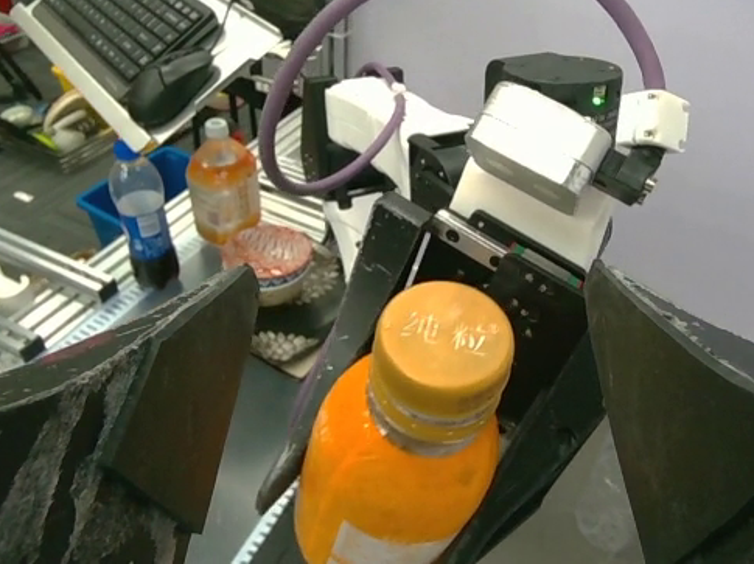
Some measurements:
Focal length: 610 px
The true width of the amber cap is 3.8 centimetres.
The bottle at x=400, y=462 lies at roughly 18.0 centimetres from the camera.
